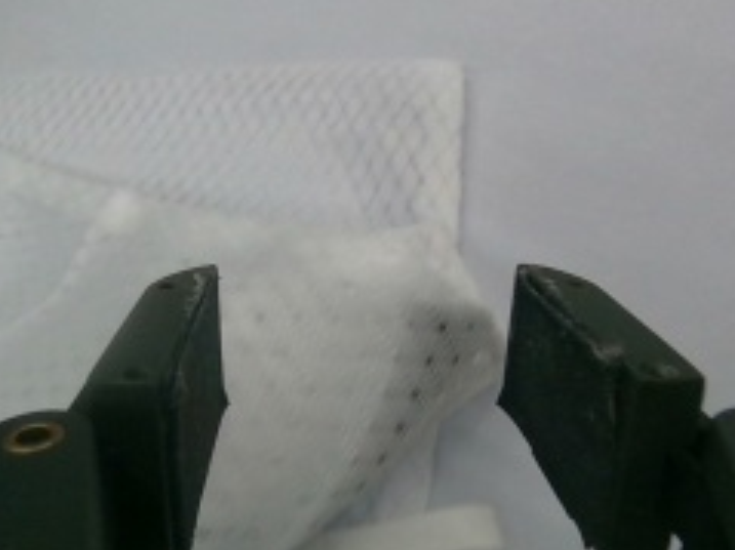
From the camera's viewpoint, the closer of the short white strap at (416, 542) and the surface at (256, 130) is the short white strap at (416, 542).
